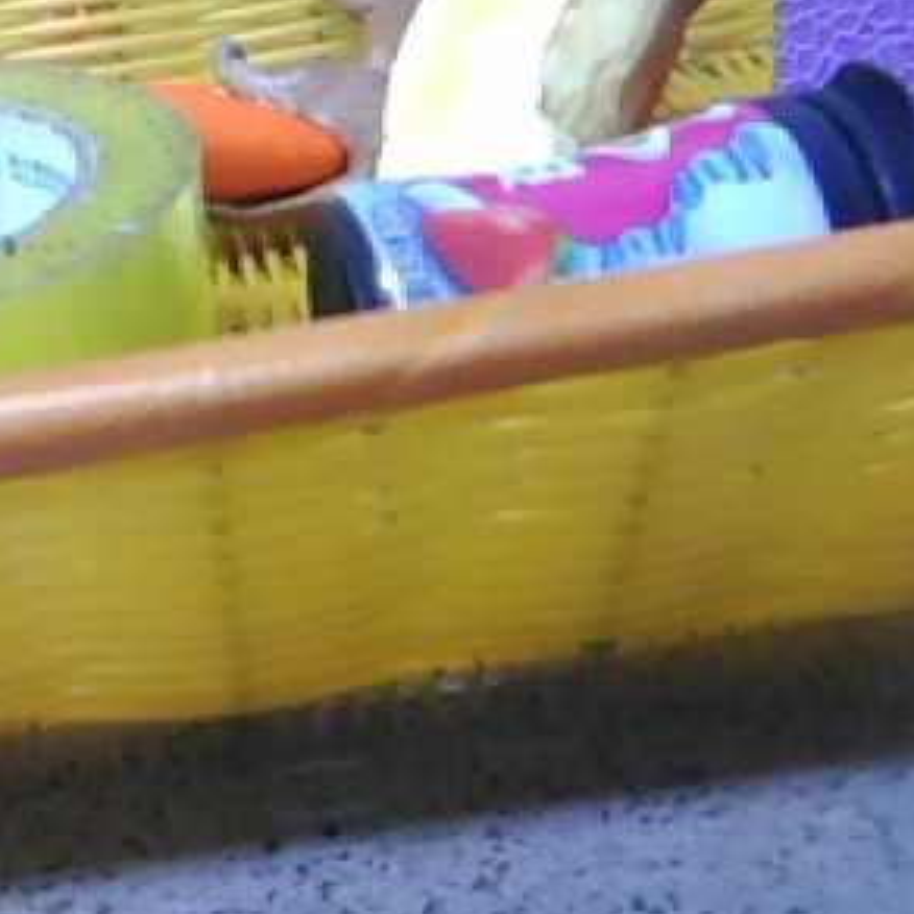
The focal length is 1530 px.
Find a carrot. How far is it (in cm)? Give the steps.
Pixel: (261, 151)
Edge pixels: (225, 203), (254, 100)
Apparent size = √((254 - 225)² + (203 - 100)²) = 107 px
Real size ≈ 2.1 cm
Depth = focal length × real size / apparent size = 1530 × 2.1 / 107 = 30.0 cm
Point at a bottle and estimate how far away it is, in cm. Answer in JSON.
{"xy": [790, 167], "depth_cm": 20.3}
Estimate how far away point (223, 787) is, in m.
0.198
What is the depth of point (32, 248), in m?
0.199
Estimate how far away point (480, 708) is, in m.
0.204
